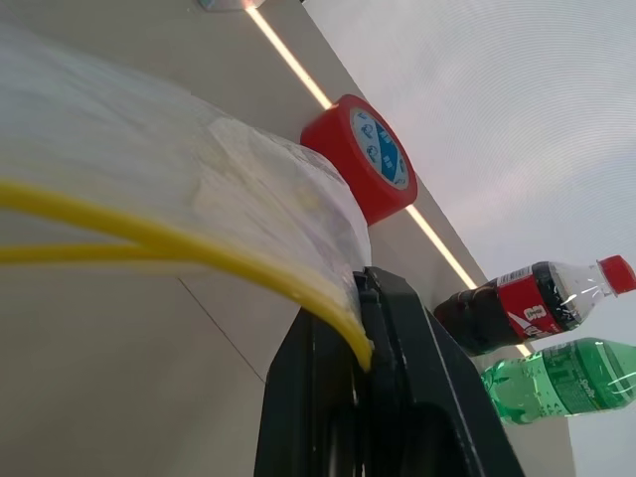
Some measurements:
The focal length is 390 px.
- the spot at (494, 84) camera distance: 56.7 cm
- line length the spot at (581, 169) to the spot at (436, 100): 23.0 cm
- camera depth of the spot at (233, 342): 19.3 cm
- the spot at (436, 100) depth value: 60.7 cm
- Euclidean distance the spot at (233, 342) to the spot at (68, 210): 12.1 cm
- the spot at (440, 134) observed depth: 62.0 cm
